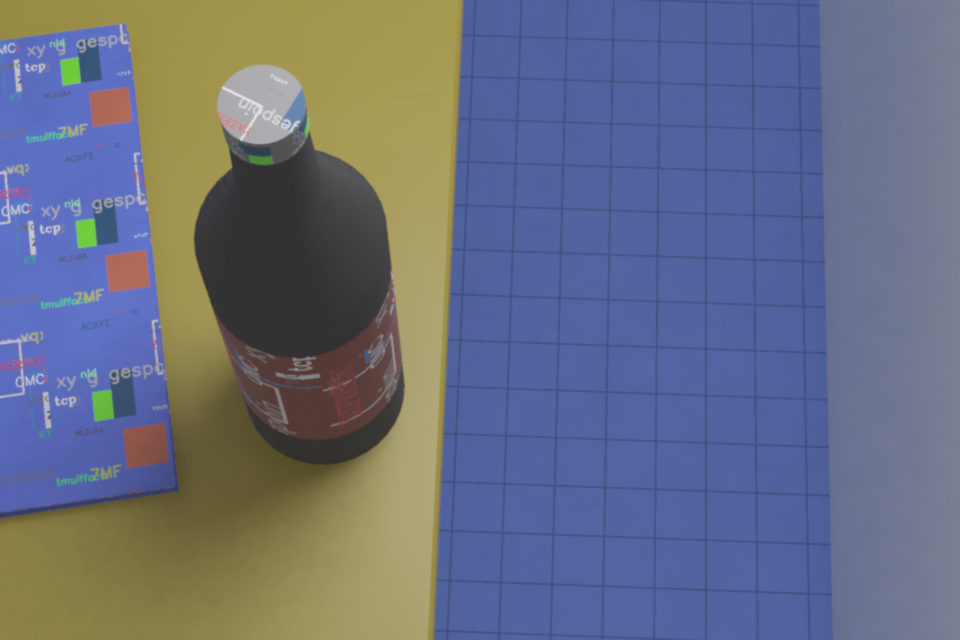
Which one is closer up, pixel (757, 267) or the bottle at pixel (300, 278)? the bottle at pixel (300, 278)
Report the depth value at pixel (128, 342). 99.3 cm
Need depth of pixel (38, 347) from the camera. 99.2 cm
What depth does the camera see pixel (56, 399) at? 98.3 cm
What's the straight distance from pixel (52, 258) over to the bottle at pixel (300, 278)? 25.9 cm
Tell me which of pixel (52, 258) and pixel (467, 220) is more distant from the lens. pixel (467, 220)
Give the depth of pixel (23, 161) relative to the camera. 102.6 cm
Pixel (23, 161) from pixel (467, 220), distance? 105.2 cm
